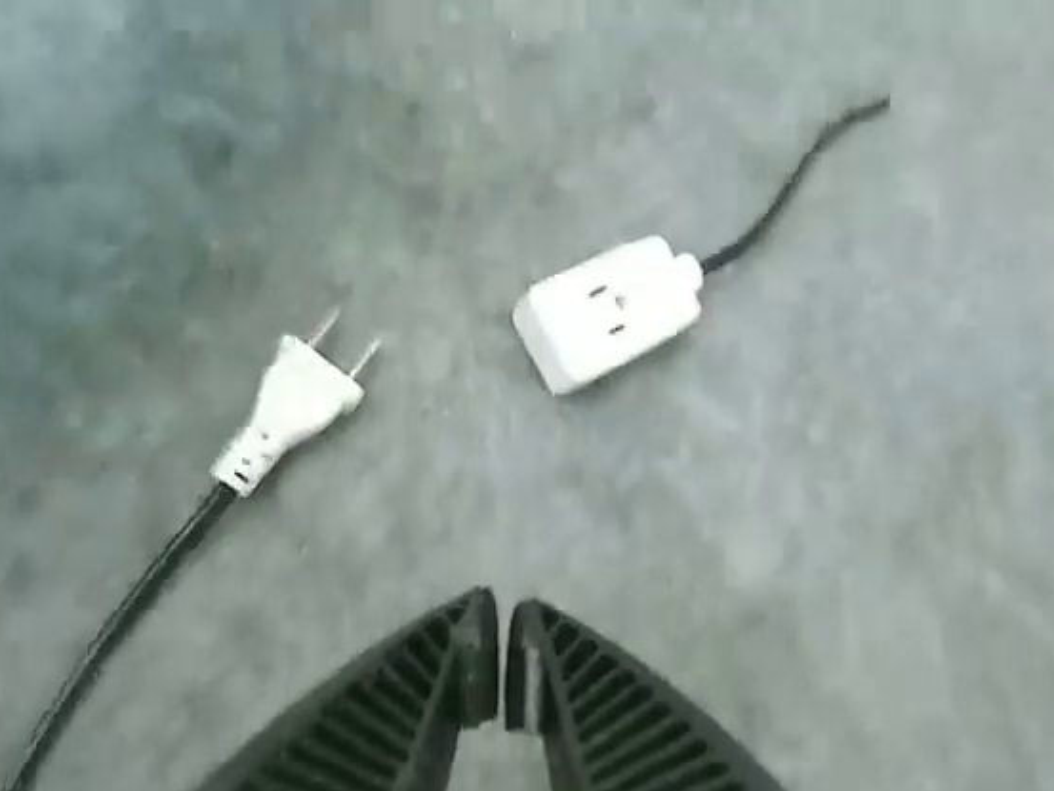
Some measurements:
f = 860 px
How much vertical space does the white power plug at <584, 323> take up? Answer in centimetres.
1.9
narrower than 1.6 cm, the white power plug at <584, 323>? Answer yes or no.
No.
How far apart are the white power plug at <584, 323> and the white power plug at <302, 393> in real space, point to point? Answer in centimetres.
7.7
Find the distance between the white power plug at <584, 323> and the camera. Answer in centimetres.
23.6
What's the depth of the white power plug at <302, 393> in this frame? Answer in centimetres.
21.7
